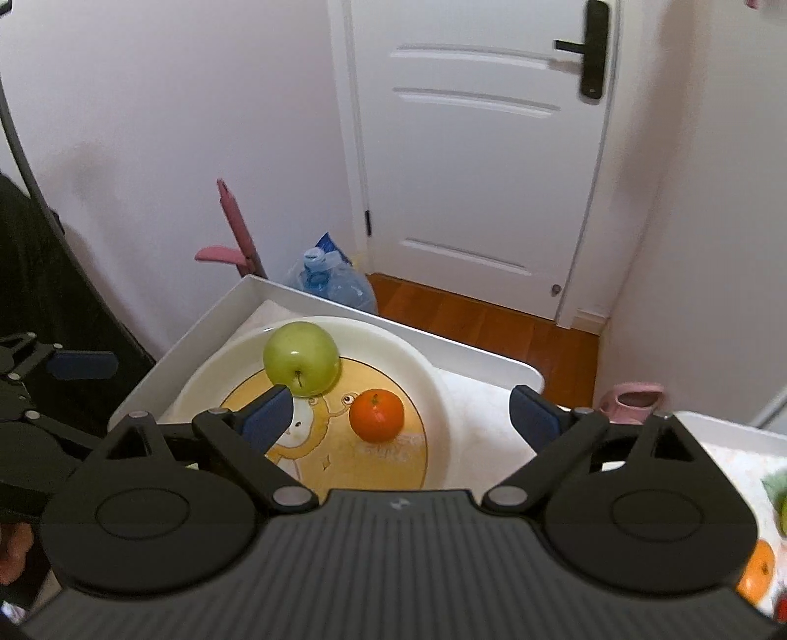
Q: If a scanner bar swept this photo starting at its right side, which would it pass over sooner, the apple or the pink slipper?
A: the pink slipper
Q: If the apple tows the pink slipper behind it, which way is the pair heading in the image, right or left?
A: left
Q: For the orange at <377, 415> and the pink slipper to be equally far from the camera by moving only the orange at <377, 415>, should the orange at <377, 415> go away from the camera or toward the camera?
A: away from the camera
